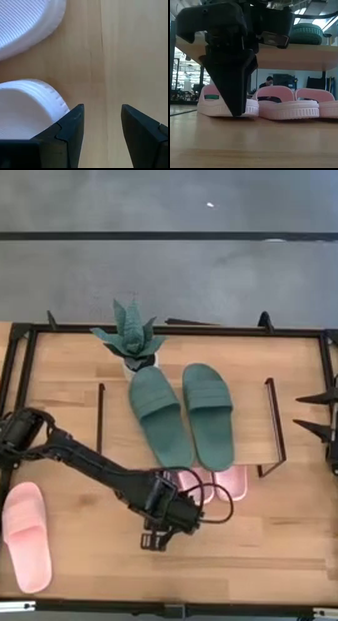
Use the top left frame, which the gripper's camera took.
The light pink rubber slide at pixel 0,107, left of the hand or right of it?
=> left
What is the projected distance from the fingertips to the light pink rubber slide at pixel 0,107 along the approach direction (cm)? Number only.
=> 1.1
